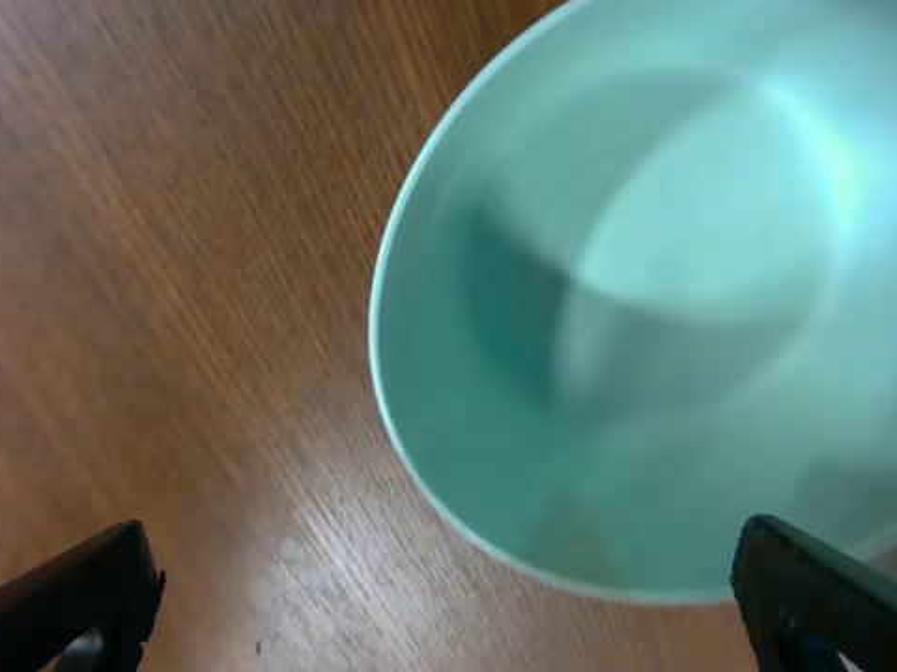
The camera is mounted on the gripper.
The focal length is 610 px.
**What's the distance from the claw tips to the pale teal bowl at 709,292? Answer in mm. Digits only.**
94

